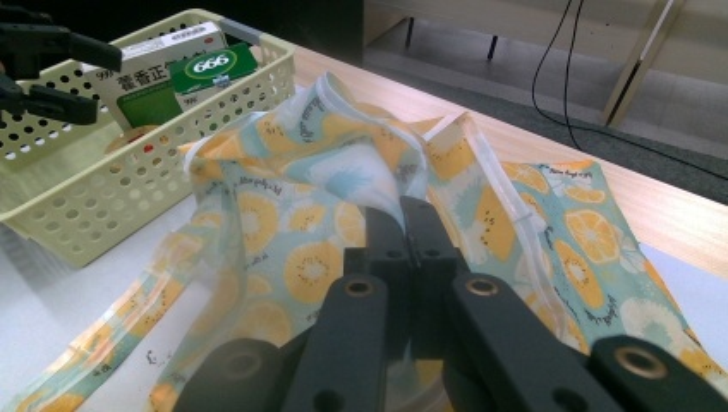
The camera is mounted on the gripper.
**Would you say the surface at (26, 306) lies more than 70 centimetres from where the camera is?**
Nope

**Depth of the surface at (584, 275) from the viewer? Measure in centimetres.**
27 centimetres

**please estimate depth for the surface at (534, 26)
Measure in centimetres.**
127 centimetres

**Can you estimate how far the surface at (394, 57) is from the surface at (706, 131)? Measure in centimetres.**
126 centimetres

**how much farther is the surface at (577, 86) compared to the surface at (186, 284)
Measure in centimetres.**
121 centimetres

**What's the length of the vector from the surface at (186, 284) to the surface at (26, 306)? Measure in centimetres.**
14 centimetres

